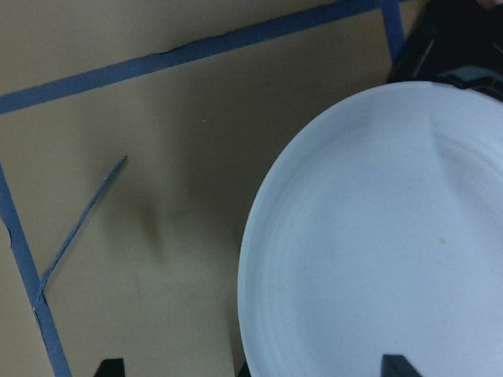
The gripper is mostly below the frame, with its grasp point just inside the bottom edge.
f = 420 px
How far across, left or right, is the plate @ (378, 270) from the jaws? Answer: right 3 inches
Would the plate @ (378, 270) remain out ahead of the end effector after it moves 1 inch forward? Yes or no? Answer: yes
